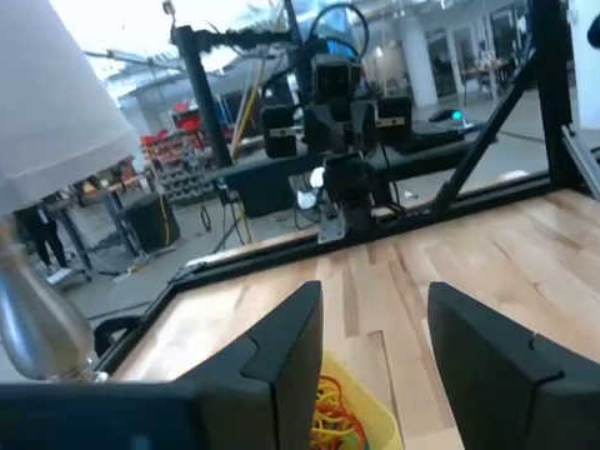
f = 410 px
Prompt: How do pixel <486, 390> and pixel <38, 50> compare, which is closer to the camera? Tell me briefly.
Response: That would be pixel <486, 390>.

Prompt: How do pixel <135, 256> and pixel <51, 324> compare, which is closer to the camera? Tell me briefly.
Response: That would be pixel <51, 324>.

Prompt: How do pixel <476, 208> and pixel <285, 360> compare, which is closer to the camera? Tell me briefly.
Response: That would be pixel <285, 360>.

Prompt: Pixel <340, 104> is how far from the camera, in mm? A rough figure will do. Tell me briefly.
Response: Estimated at 507 mm.

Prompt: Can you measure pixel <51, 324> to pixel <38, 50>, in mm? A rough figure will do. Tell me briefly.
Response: They're about 207 mm apart.

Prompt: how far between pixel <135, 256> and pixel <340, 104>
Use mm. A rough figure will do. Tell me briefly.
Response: Straight line: 4350 mm.

